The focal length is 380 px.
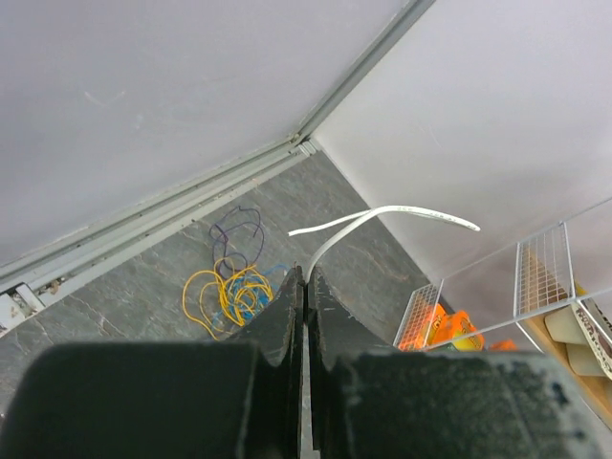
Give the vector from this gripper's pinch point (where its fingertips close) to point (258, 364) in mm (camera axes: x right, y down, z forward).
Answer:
(-3, -6, -111)

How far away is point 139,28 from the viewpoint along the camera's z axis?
0.899 feet

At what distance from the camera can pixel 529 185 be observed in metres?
0.71

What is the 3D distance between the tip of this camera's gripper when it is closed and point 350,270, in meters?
0.58

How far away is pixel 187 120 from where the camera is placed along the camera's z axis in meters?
0.46

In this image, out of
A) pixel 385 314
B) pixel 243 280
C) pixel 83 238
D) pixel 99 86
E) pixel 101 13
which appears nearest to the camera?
pixel 101 13

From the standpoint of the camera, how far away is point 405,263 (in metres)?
0.84

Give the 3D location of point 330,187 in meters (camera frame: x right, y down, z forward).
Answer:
(0.040, -0.092, 0.813)

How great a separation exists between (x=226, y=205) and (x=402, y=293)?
1.341 ft

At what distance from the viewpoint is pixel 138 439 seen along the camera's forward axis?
29 mm

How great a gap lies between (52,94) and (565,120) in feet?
2.41

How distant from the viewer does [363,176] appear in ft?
2.85

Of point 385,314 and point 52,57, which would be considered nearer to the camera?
point 52,57

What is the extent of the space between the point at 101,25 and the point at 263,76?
26.9cm

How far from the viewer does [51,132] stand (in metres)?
0.30

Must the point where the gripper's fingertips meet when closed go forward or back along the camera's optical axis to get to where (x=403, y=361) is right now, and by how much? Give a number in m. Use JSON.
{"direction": "back", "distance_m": 0.117}

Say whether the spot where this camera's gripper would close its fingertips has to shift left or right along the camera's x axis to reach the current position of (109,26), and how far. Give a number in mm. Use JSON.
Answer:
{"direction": "left", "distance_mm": 136}

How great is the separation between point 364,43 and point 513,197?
41.2 cm

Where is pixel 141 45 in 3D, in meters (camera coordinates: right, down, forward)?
(-0.134, -0.145, 0.290)

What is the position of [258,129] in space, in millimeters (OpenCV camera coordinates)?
(-97, -183, 679)

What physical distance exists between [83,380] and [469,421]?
0.106 ft

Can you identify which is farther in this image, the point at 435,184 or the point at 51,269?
the point at 435,184

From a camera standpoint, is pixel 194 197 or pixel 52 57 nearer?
pixel 52 57

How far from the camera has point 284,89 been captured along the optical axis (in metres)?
0.60

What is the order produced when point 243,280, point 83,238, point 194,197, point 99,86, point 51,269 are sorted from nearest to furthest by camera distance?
point 99,86, point 51,269, point 83,238, point 243,280, point 194,197

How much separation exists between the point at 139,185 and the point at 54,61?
280 mm

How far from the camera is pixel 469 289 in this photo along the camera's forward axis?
853 mm
